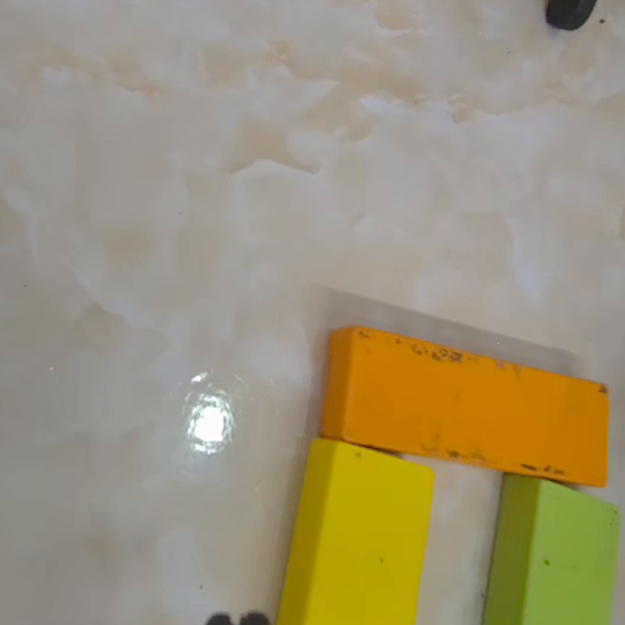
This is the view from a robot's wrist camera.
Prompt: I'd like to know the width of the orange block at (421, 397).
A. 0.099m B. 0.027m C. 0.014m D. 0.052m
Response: B

